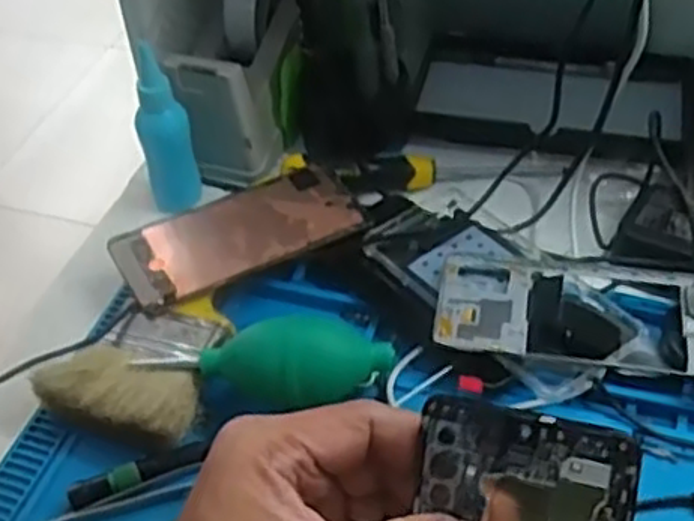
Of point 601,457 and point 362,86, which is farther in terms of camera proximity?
point 362,86

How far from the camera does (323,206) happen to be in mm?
590

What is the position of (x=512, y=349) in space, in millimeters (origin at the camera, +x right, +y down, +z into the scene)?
(89, 48, 485)

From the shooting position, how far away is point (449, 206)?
587 millimetres

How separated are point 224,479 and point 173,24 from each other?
0.420m

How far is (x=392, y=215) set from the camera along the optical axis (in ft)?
1.926

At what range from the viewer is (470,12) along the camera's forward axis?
709mm

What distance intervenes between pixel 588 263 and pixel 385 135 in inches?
7.44

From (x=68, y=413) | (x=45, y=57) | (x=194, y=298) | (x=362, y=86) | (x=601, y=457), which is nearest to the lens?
(x=601, y=457)

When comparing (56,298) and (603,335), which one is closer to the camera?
(603,335)

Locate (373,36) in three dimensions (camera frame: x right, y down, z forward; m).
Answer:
(0.017, -0.146, 0.605)

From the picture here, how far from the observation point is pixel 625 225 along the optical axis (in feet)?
1.836

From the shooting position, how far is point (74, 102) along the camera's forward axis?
1904 millimetres

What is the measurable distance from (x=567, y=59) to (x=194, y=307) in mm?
363

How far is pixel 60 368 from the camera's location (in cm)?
49.4

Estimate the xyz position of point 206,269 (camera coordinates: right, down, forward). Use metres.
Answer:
(-0.087, 0.006, 0.550)

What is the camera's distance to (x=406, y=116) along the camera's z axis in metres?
0.675

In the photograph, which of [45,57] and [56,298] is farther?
[45,57]

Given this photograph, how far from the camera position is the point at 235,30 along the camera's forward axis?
656mm

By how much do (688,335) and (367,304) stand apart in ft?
0.600

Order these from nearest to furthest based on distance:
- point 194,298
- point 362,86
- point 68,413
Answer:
point 68,413 < point 194,298 < point 362,86

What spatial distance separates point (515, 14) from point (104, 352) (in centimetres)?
40.4
